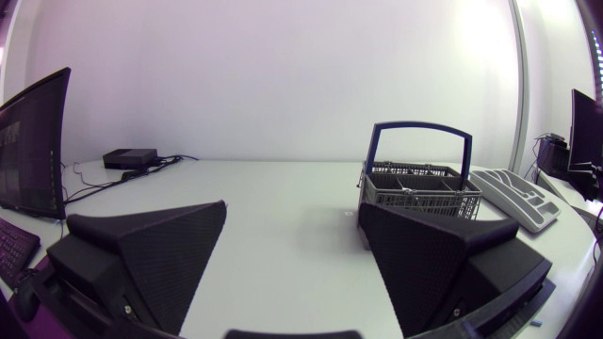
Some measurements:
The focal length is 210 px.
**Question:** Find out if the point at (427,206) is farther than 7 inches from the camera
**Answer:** yes

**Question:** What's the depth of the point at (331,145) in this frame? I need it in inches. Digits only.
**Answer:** 31.9

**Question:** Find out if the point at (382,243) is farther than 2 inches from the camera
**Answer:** yes

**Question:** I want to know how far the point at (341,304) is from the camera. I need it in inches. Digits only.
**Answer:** 8.7

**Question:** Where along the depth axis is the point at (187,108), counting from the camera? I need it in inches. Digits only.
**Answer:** 29.6

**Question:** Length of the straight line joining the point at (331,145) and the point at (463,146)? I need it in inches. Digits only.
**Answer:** 28.0

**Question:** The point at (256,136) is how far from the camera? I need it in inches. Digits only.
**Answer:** 31.2

